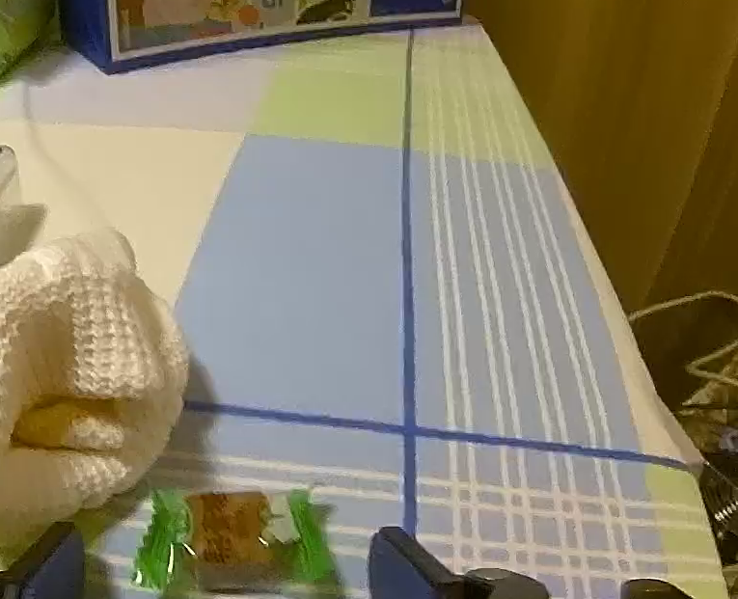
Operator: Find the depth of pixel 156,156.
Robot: 30.4 centimeters
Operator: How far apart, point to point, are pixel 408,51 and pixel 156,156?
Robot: 21.8 centimeters
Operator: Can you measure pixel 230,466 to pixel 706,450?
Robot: 60.9 centimeters
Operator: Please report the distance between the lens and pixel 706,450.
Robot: 64.9 centimeters
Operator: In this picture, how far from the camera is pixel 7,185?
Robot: 23.3 centimeters
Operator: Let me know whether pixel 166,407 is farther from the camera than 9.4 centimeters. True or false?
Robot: true
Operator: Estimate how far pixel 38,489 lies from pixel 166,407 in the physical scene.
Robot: 4.0 centimeters
